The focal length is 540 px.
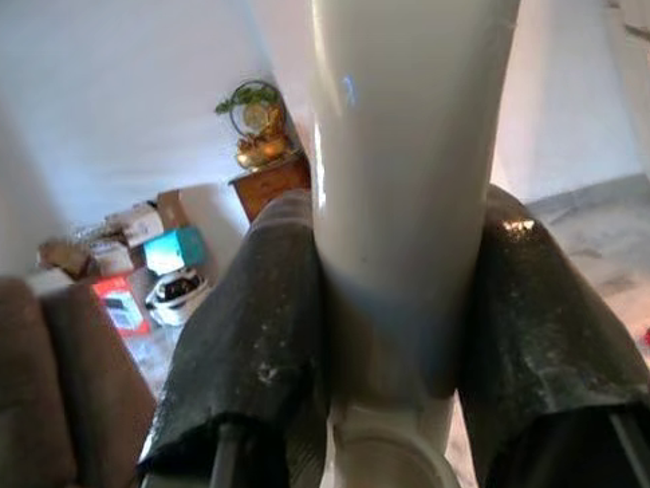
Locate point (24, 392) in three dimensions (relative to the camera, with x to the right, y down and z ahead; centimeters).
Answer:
(-49.1, 24.2, 90.5)

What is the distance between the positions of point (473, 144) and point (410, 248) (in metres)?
0.01

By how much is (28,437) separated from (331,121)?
40.09 inches

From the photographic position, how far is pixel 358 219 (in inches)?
2.48

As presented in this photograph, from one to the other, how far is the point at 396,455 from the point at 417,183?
3.8 centimetres

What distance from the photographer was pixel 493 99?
60mm

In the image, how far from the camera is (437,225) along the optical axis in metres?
0.06

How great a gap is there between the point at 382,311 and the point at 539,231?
0.084ft

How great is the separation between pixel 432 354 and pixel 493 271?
0.01 m

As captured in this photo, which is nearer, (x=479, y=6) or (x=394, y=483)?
(x=479, y=6)

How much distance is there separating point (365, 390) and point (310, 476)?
0.044ft

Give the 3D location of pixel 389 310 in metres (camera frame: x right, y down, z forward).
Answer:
(0.008, 0.008, 0.067)

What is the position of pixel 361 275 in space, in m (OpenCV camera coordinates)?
(0.004, 0.004, 0.066)

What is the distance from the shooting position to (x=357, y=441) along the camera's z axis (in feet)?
0.25

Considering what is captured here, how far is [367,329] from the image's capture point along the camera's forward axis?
69mm

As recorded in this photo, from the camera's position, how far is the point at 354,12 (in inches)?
2.27

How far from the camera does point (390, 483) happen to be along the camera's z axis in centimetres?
7.6

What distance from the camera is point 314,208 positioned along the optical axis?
0.07 m

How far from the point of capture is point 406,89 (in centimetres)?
5.8
